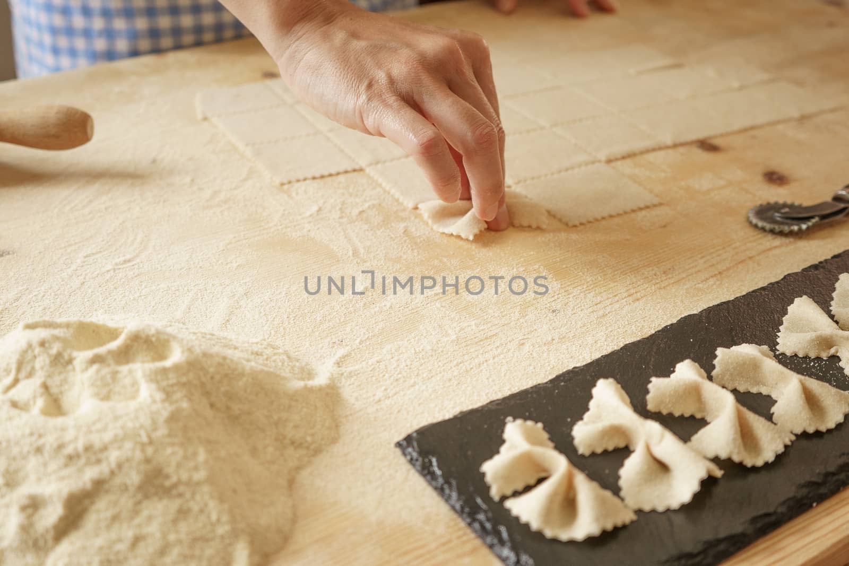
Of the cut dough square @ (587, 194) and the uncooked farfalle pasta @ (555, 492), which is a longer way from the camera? The cut dough square.
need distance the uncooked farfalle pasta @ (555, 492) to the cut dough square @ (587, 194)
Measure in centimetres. About 25.0 centimetres.
